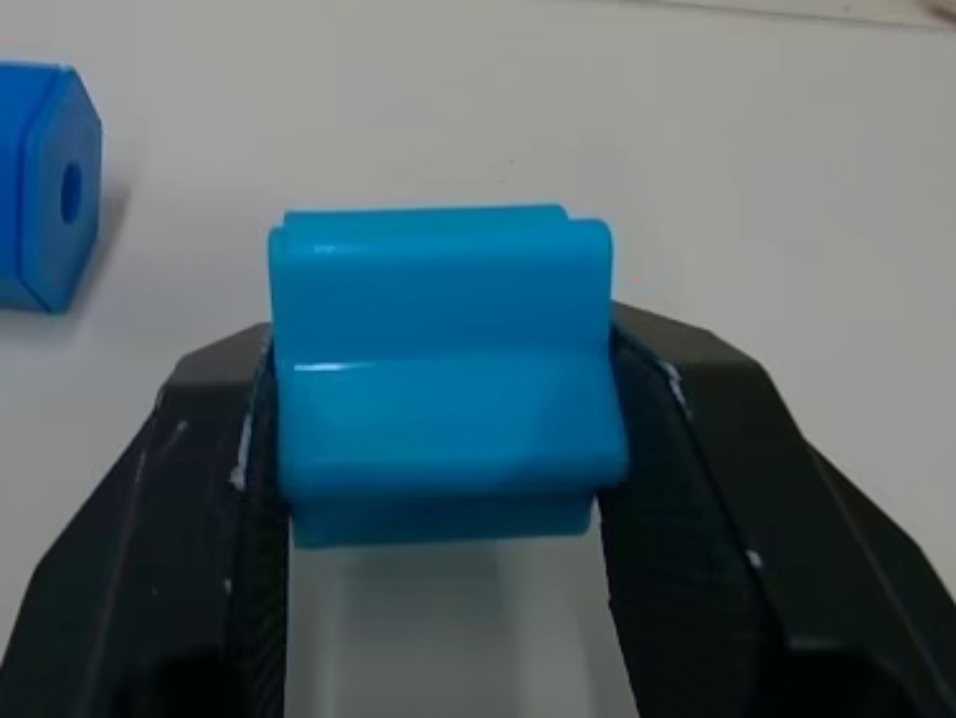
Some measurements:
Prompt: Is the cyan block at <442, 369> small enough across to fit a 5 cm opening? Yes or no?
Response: Yes

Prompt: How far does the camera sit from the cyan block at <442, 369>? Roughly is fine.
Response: Roughly 0.08 m

